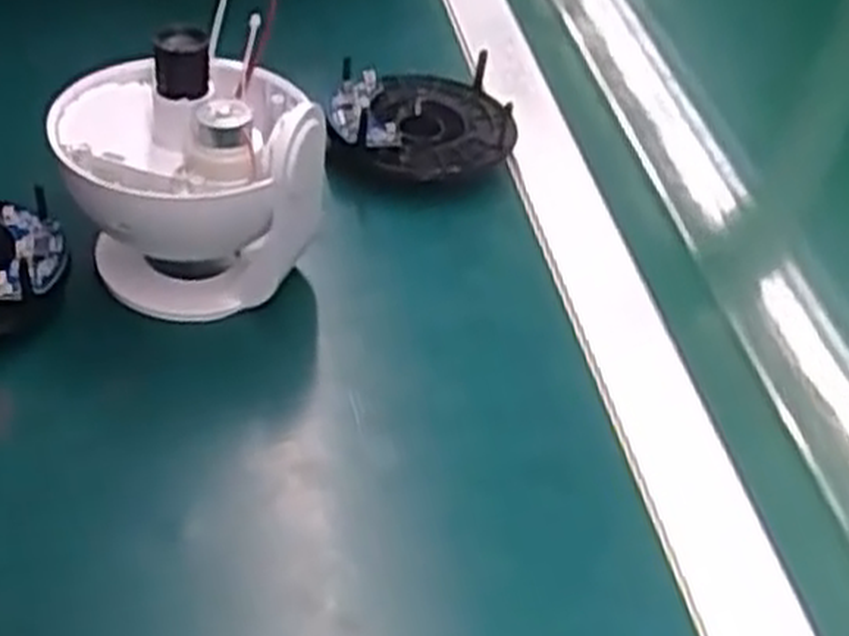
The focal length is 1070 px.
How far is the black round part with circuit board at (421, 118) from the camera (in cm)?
59.1
